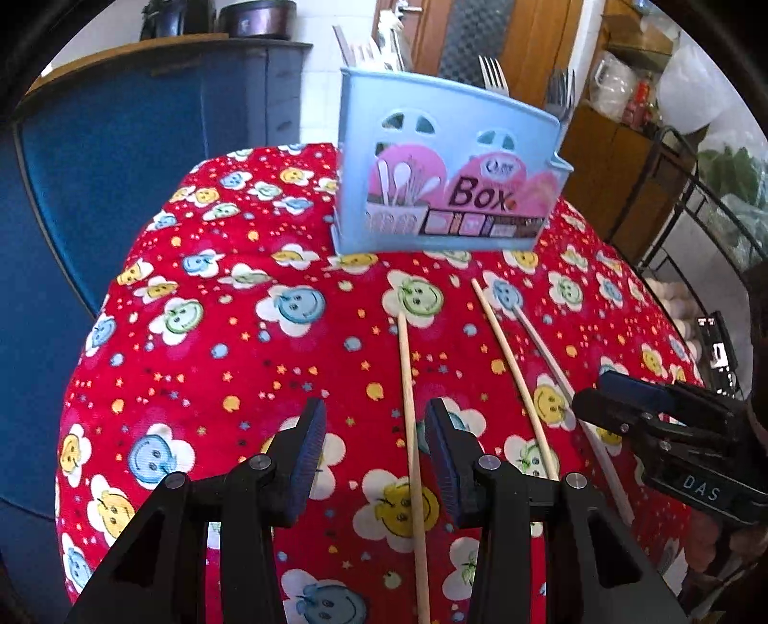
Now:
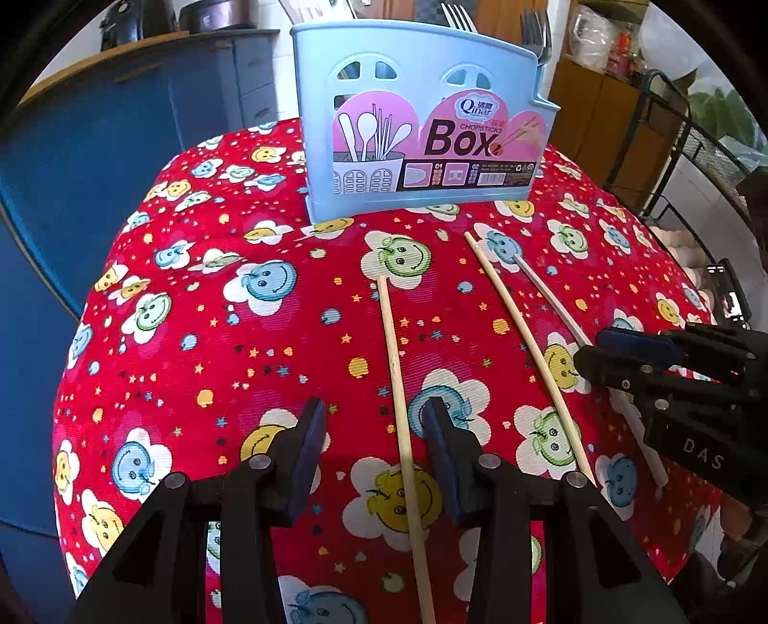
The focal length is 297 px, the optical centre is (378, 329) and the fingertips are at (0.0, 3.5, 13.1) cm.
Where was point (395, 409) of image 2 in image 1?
[406, 429]
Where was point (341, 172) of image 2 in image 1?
[372, 212]
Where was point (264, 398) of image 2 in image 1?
[287, 409]
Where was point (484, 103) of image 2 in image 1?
[506, 165]
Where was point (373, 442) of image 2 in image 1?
[384, 457]
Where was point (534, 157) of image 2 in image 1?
[544, 213]
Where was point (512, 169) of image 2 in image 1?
[523, 223]
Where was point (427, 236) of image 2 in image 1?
[441, 280]
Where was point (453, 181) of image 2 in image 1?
[469, 231]
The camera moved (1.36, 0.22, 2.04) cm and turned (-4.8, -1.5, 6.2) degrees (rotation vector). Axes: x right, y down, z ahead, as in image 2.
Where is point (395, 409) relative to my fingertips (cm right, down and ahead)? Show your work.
In image 1: (406, 429)
Lens distortion: small
Corrected for the turn = (406, 429) rotated by (4.8, 1.5, -6.2) degrees = (422, 398)
Shift in x = 422 − 395 = 27 px
Pixels from centre = 422 − 378 = 44 px
Depth = (focal length × move right − pixels from centre × move ahead) ÷ shift = (297 × 1.36 − 44 × 2.04) ÷ 27 = (403.92 − 89.76) ÷ 27 = 314.16 ÷ 27 = 11.6 cm
Right of the camera = (x − centre x) × depth ÷ focal length = (395 − 378) × 11.6 ÷ 297 = 0.7 cm
Down from the camera = (y − centre y) × depth ÷ focal length = (409 − 329) × 11.6 ÷ 297 = 3.1 cm
From the fingertips = (right, down, depth) − fingertips = (0.7, 3.1, 11.6) − (0.0, 3.5, 13.1) = (0.7, -0.4, -1.5) cm
Would closing now pinch that exact spot? yes
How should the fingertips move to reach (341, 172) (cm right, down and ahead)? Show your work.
In image 1: (372, 212)
Lens distortion: too large to triangulate
Depth ≈ 16.1 cm
Right of the camera ≈ -2.3 cm
Down from the camera ≈ -9.5 cm
From the fingertips = (right, down, depth) − fingertips = (-2.3, -9.5, 16.1) − (0.0, 3.5, 13.1) = (-2.3, -13.0, 3.0) cm
Would closing now pinch that exact spot? no
